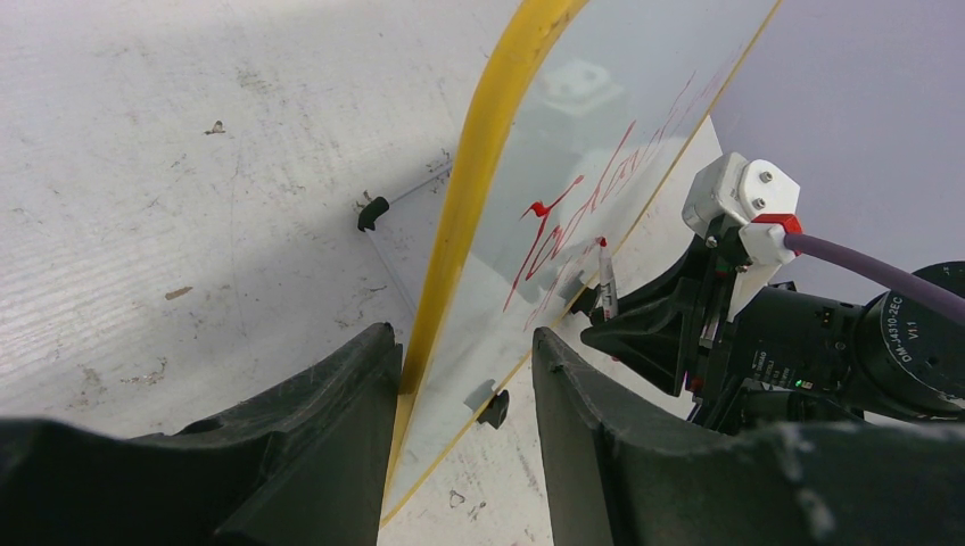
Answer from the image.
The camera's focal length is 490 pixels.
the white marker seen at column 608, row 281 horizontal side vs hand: right
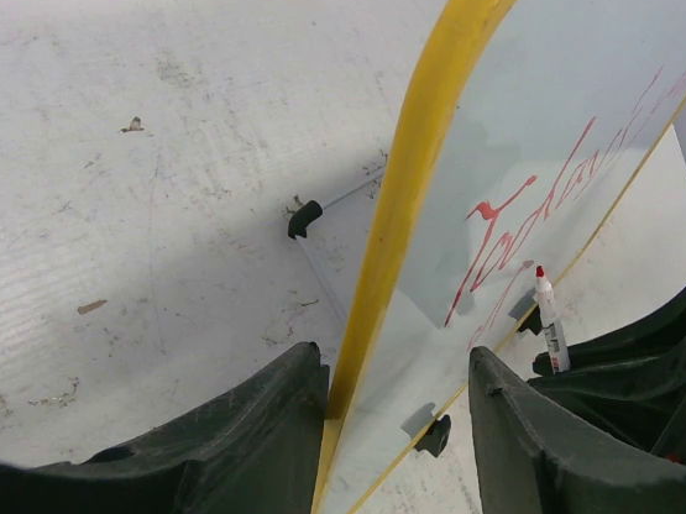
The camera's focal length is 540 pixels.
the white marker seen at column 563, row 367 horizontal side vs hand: right
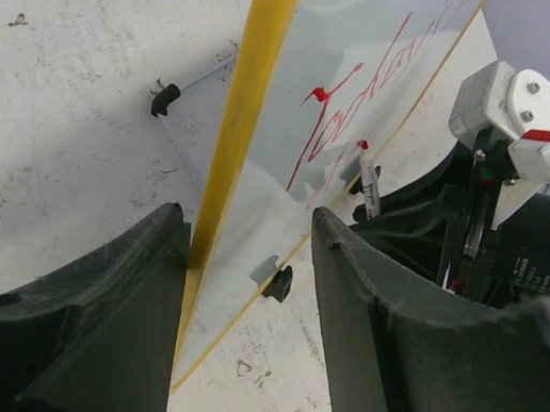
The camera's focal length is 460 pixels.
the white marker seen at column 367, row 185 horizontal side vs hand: right
